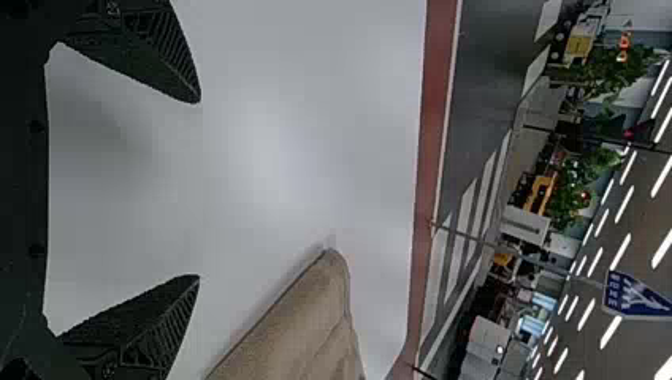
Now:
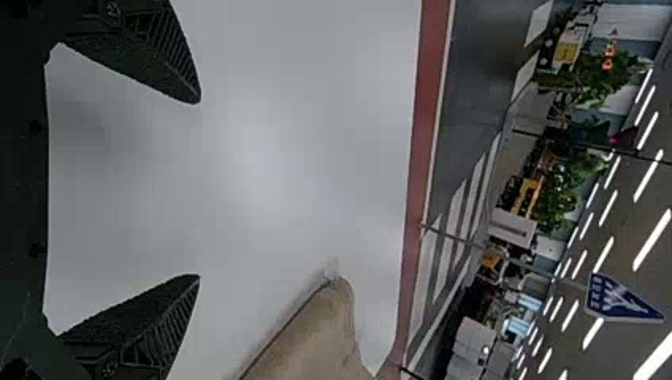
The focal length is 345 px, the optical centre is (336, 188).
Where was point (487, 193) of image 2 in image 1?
[498, 191]
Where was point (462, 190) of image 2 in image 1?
[472, 188]
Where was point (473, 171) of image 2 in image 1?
[483, 168]
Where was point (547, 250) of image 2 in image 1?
[561, 248]
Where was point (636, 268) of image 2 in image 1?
[655, 265]
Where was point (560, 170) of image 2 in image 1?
[573, 165]
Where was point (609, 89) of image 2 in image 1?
[624, 82]
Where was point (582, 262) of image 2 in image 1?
[598, 259]
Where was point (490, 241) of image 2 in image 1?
[502, 238]
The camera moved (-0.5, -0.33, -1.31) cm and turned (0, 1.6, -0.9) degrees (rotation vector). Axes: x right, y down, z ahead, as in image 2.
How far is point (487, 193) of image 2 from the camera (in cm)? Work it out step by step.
Match in image 1: (498, 191)
Lens distortion: small
Corrected for the turn = (498, 191) rotated by (0, -1.6, 0.9) degrees = (486, 193)
Parallax in x = 486 - 487 = -1 px, too small to triangulate
Depth ≈ 614.4 cm
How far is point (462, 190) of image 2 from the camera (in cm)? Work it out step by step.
Match in image 1: (472, 188)
Lens distortion: small
Corrected for the turn = (472, 188) rotated by (0, -1.6, 0.9) degrees = (461, 190)
Parallax in x = 461 - 462 = -1 px, too small to triangulate
Depth ≈ 461.4 cm
